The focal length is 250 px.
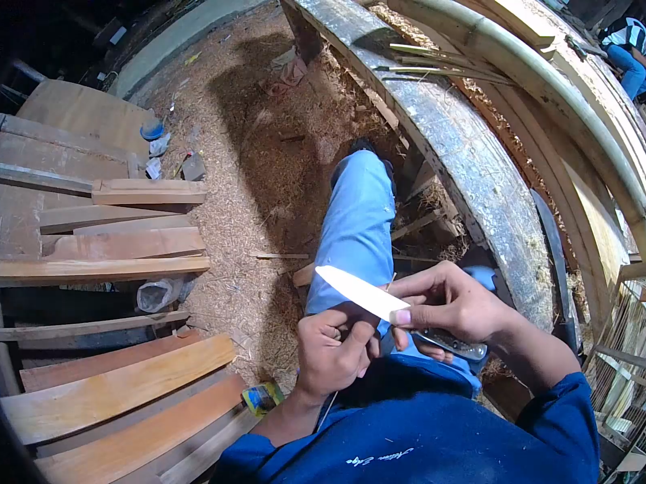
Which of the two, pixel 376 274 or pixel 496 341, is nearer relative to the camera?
pixel 496 341

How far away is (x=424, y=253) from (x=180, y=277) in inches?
37.85

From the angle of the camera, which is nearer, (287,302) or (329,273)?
(329,273)

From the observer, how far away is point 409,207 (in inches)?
31.19

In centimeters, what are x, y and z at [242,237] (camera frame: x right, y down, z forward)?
(-33.0, -1.8, 98.2)

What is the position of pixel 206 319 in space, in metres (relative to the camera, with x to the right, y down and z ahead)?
(-0.513, 0.333, 0.958)

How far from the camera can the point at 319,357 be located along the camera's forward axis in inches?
8.84

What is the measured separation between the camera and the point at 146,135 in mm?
1381

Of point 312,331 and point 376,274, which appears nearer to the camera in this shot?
point 312,331

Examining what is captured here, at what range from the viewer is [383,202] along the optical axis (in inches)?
16.59

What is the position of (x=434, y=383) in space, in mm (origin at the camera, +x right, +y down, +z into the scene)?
(191, 251, 351)

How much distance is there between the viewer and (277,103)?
1.11 m

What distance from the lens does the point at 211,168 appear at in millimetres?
1081

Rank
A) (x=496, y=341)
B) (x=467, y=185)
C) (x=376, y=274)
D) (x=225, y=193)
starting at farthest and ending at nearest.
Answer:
1. (x=225, y=193)
2. (x=376, y=274)
3. (x=467, y=185)
4. (x=496, y=341)

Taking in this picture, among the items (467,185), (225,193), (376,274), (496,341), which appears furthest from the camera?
(225,193)

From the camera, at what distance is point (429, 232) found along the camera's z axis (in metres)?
0.79

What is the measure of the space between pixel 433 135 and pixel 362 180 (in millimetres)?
147

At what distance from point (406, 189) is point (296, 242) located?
0.45m

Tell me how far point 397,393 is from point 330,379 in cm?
20.6

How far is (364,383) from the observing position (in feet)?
1.10

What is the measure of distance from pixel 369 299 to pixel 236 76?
163.2 cm

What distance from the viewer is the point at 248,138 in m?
1.09

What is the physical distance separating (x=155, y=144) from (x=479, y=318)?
1.77 meters
